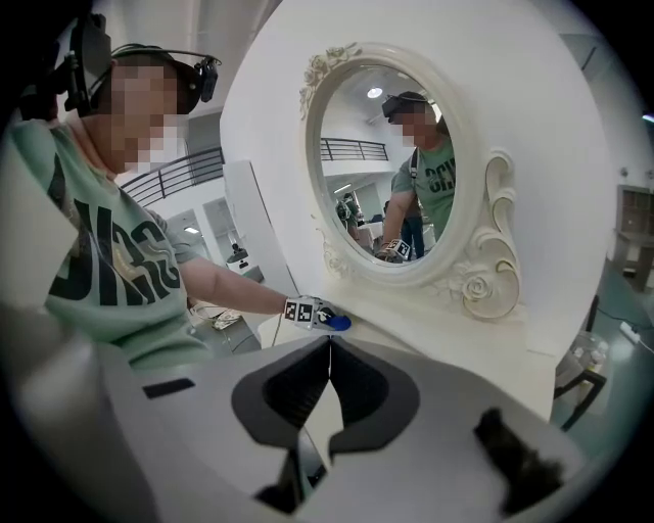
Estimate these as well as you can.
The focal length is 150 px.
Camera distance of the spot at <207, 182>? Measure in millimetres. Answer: The estimated depth of the spot at <207, 182> from the camera is 2638 millimetres.
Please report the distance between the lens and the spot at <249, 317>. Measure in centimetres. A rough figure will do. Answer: Relative to the camera, the spot at <249, 317> sits at a depth of 134 centimetres.
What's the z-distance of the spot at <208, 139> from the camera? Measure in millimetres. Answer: In this image, the depth of the spot at <208, 139> is roughly 2525 millimetres.
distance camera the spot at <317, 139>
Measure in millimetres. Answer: The distance between the lens and the spot at <317, 139> is 478 millimetres.
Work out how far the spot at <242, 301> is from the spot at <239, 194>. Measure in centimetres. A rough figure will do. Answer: As the crow flies, the spot at <242, 301> to the spot at <239, 194> is 124 centimetres.
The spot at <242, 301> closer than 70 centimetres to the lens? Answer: yes
